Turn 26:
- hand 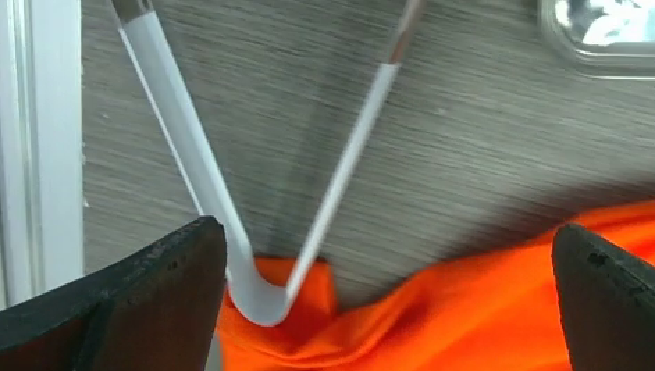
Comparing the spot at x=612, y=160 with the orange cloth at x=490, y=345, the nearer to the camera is the spot at x=612, y=160.
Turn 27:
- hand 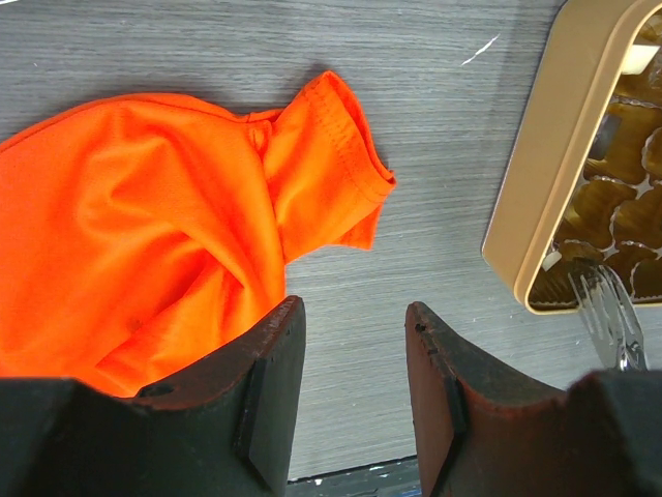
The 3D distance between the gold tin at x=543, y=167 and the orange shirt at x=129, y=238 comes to 0.23 m.
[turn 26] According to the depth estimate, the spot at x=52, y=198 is 0.29 m from the camera.
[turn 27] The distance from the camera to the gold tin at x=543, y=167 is 0.24 m.
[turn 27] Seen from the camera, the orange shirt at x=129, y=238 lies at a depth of 0.23 m.
